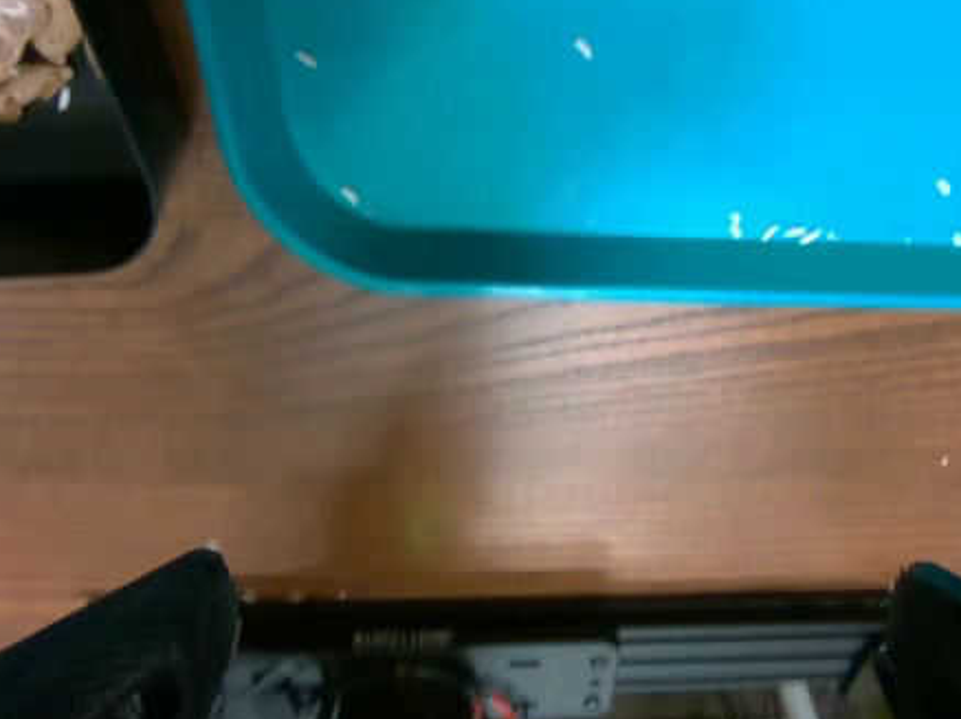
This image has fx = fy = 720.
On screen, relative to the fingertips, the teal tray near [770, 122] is higher.
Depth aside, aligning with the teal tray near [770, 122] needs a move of 2.4 inches right and 1.4 inches up.
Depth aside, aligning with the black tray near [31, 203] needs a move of 6.0 inches left and 0.7 inches up.
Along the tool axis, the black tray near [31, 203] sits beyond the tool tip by 5.1 inches.
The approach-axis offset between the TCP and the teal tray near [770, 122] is 5.6 inches.
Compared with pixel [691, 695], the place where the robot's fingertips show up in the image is higher.
